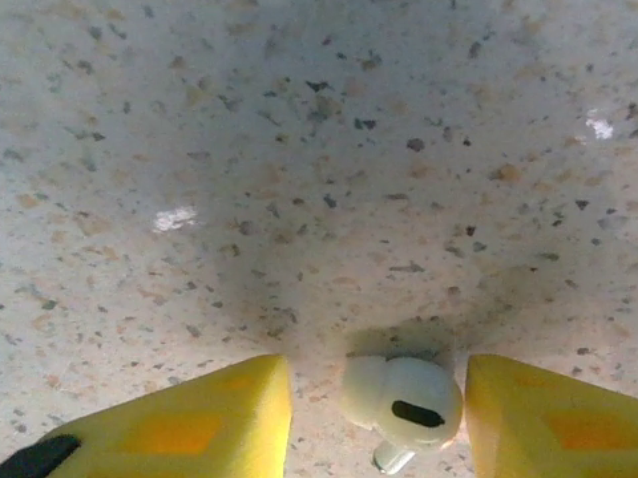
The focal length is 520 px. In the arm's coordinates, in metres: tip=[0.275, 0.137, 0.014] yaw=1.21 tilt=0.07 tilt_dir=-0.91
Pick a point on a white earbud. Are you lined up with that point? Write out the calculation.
White earbud: pixel (402, 400)
Going straight down, the gripper lands at: (377, 381)
Gap right in the picture ~ 0.005 m
Gap up in the picture ~ 0.001 m
Picture right, in the arm's axes = (cos(yaw), sin(yaw)) = (cos(1.21), sin(1.21)) = (0.353, 0.936)
Picture up, in the arm's axes = (-sin(yaw), cos(yaw)) = (-0.936, 0.353)
Move = gap right * picture right + gap up * picture up = 0.005 * (0.353, 0.936) + 0.001 * (-0.936, 0.353) = (0.001, 0.005) m
Goal = tip + move = (0.275, 0.137) + (0.001, 0.005) = (0.276, 0.142) m
Distance to move = sqrt(0.001**2 + 0.005**2) = 0.005 m
Lined up (within 0.02 m)? 0.005 < 0.02, so yes
